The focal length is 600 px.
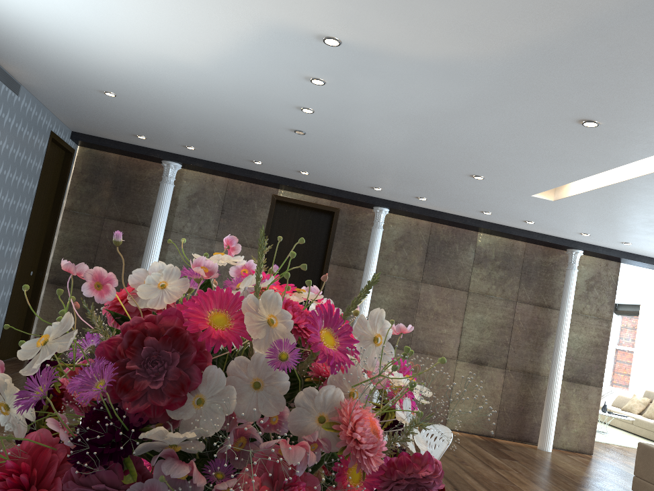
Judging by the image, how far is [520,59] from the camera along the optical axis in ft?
11.2

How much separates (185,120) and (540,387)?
6284 mm

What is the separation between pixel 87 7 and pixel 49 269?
5.01m

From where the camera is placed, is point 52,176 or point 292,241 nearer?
point 52,176

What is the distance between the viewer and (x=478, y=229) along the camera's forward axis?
8540 mm

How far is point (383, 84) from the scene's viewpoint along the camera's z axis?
13.7 feet

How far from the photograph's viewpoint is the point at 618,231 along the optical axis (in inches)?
291

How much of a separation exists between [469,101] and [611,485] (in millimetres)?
5255

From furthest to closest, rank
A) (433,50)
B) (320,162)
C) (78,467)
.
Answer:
1. (320,162)
2. (433,50)
3. (78,467)

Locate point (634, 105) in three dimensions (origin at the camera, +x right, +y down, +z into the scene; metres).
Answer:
(1.92, -0.87, 3.75)

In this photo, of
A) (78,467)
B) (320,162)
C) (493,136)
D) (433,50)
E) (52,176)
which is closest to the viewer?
(78,467)

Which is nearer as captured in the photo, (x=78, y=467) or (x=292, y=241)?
(x=78, y=467)

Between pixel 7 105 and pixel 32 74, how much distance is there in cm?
47

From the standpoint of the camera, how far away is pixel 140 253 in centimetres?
814

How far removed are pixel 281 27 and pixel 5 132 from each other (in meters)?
3.66

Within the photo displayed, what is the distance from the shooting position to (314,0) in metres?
3.20

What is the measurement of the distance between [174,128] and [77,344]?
6238mm

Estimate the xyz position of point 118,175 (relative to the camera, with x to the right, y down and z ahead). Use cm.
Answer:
(-287, -96, 818)

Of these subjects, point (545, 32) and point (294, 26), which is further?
point (294, 26)

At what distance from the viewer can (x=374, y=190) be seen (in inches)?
307

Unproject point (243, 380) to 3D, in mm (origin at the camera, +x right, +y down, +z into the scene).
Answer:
(-82, 133, 588)

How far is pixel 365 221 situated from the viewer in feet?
28.2

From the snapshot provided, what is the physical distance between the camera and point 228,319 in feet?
1.95
